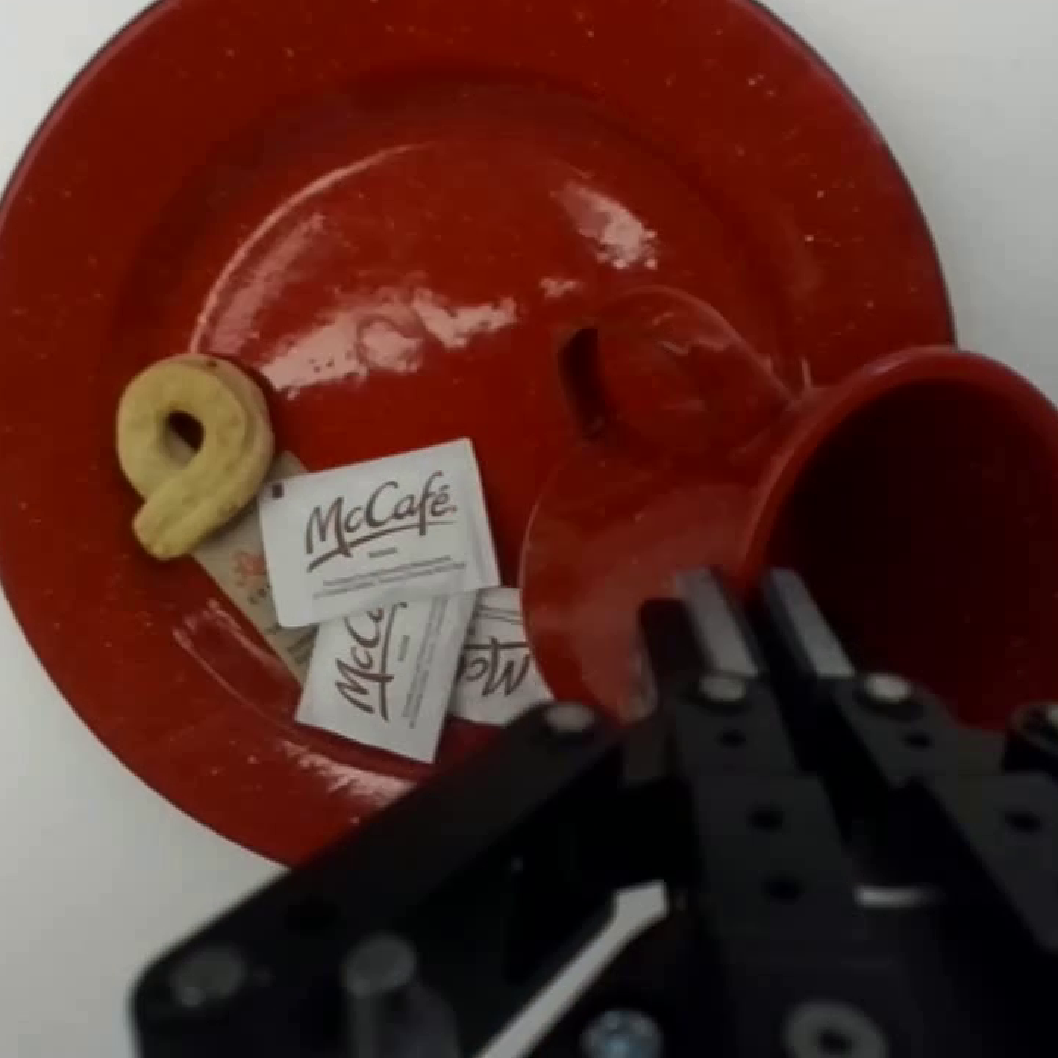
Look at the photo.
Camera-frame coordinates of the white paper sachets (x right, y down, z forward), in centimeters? (-4.3, -0.1, 30.0)
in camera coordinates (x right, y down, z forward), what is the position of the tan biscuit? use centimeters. (-8.3, -2.3, 29.1)
